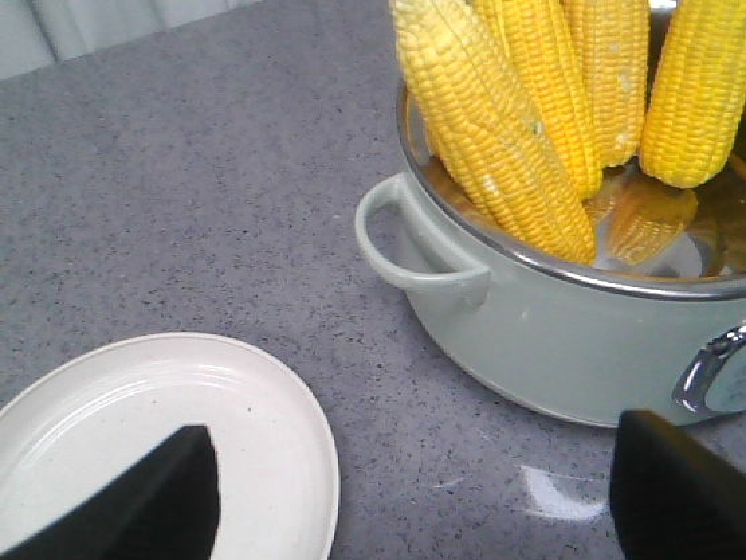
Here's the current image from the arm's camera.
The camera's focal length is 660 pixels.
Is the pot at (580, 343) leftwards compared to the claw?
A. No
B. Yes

A

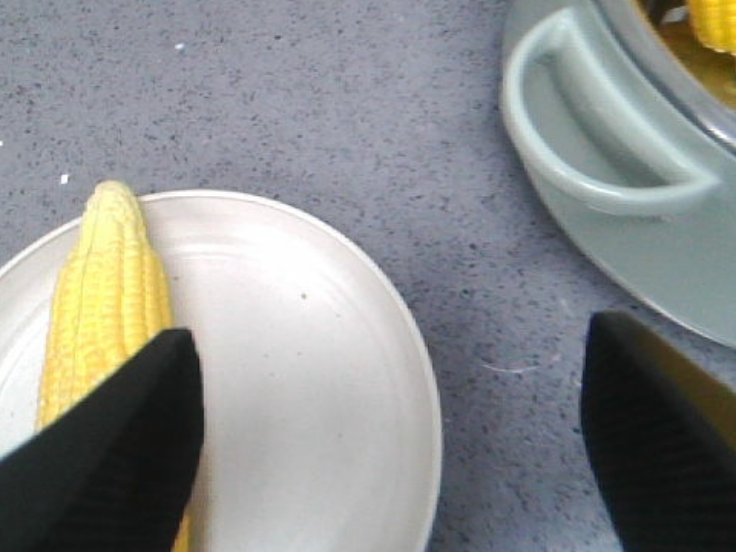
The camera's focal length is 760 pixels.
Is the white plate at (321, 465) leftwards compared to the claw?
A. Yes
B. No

A

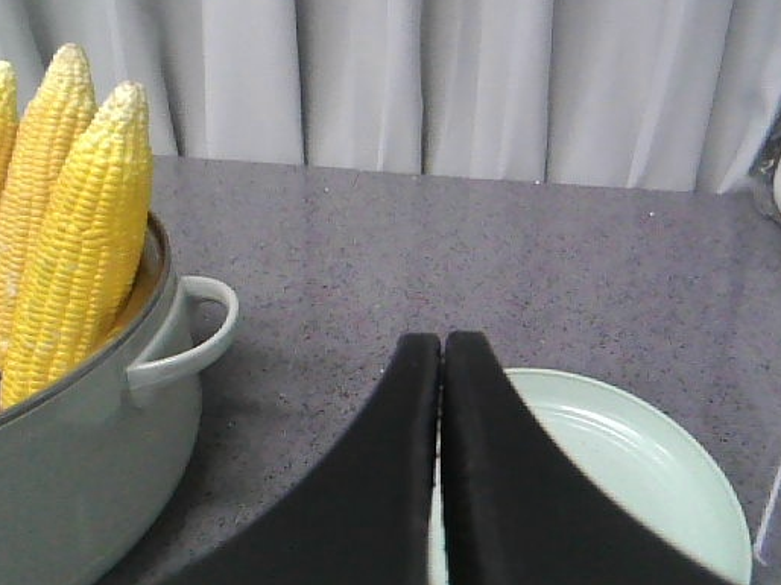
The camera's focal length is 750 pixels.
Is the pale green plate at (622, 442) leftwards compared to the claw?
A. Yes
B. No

B

